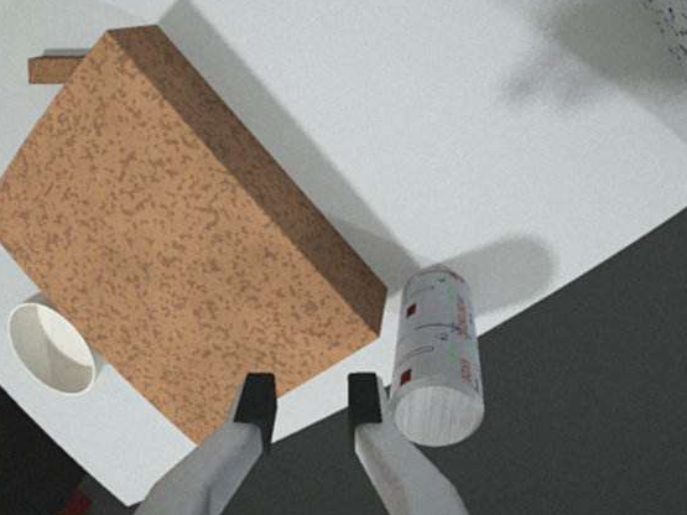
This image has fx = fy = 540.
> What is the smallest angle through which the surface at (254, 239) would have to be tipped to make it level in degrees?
0 degrees
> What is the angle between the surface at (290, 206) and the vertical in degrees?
0 degrees
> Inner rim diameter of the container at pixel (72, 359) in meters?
0.097 m
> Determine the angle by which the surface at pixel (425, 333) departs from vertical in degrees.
0 degrees
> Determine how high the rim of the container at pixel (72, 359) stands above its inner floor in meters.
0.039 m
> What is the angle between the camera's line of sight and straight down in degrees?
27 degrees
